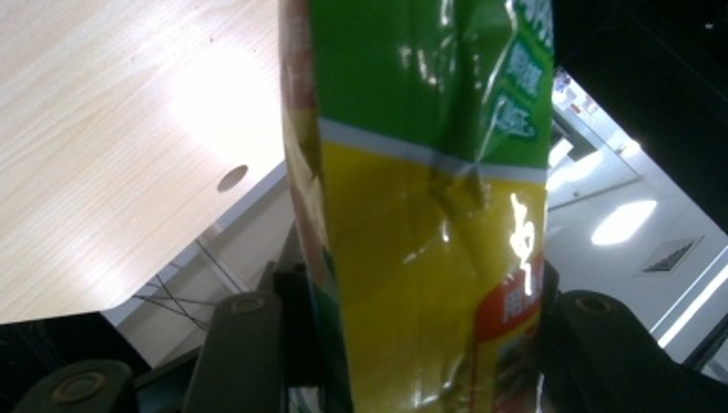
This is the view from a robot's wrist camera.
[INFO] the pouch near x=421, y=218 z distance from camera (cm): 6.0
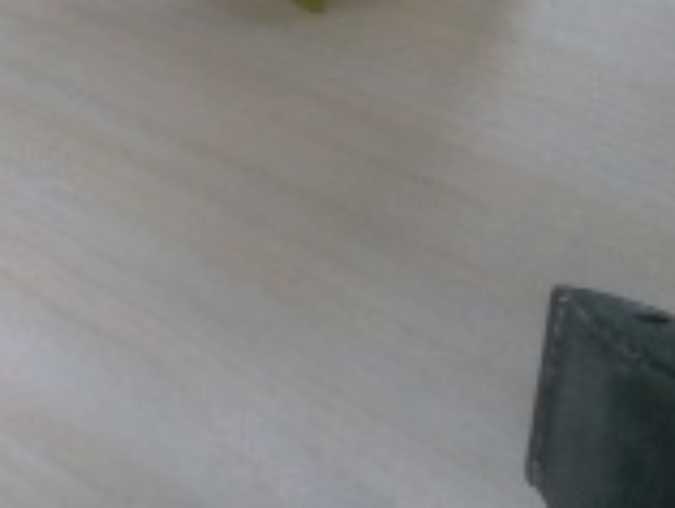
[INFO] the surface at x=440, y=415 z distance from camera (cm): 14.3
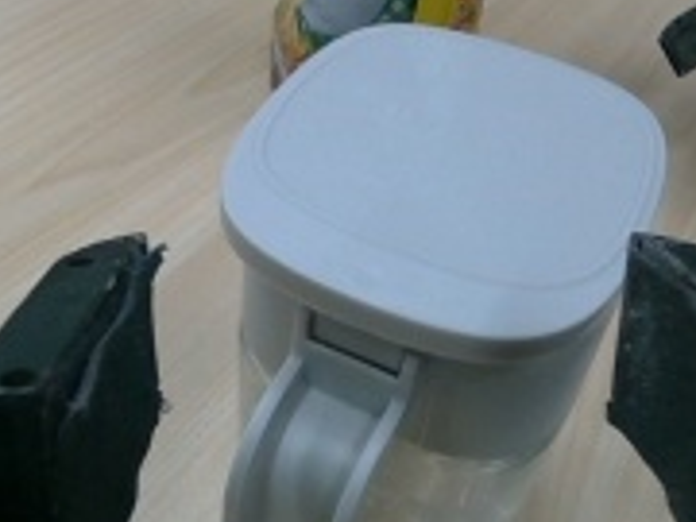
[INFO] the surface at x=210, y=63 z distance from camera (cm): 38.5
